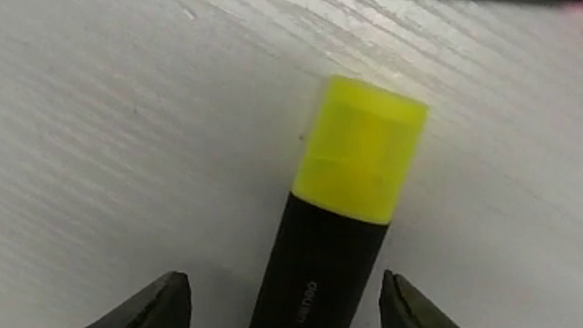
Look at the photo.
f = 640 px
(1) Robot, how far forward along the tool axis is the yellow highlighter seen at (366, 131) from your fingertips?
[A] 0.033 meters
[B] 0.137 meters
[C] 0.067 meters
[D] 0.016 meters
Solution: [A] 0.033 meters
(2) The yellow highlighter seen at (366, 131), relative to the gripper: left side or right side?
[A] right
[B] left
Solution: [A] right
